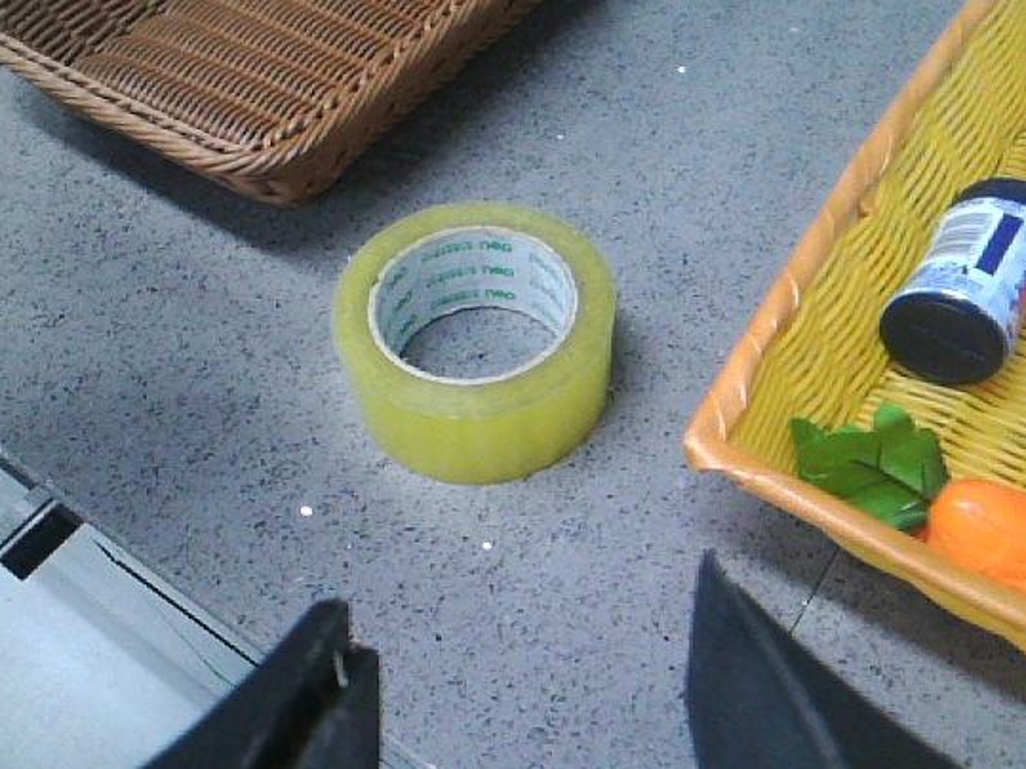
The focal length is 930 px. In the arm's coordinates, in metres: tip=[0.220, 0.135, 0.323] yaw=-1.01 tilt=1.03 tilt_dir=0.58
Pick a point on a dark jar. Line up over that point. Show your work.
Dark jar: at (971, 286)
Where the gripper would land: below the image
Gap right in the image ≈ 0.159 m
Gap up in the image ≈ 0.199 m
Image right, in the arm's axes = (cos(yaw), sin(yaw)) = (cos(-1.01), sin(-1.01)) = (0.532, -0.847)
Image up, in the arm's axes = (-sin(yaw), cos(yaw)) = (0.847, 0.532)
Move = gap right · image right + gap up · image up = 0.159 · (0.532, -0.847) + 0.199 · (0.847, 0.532) = (0.253, -0.029) m
Goal = tip + move = (0.220, 0.135) + (0.253, -0.029) = (0.473, 0.106) m
Length of the move = √(0.253² + (-0.029)²) = 0.255 m
Lined up to begin with (within 0.02 m)? 0.255 ≥ 0.02, so no
